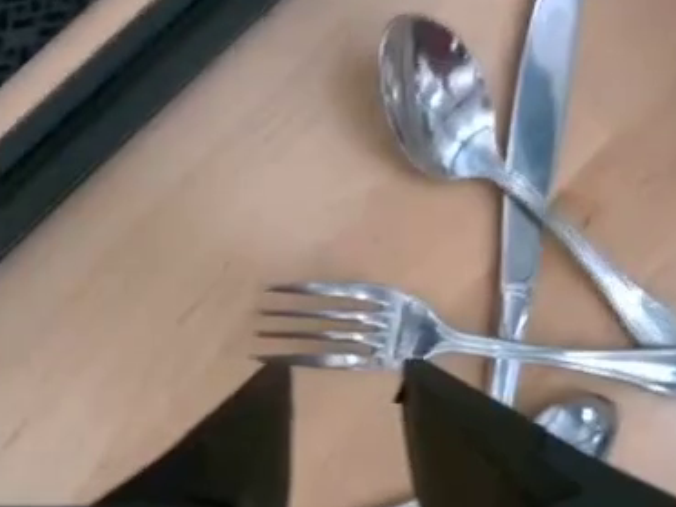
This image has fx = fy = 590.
Q1. After rotating the image 180 degrees, is the knife at pixel (529, 139) on the left or right of the fork at pixel (413, 331)?
A1. left

Q2. From the camera's view, would pushing the fork at pixel (413, 331) on its right side make it slide toward the knife at pixel (529, 139)?
A2. no

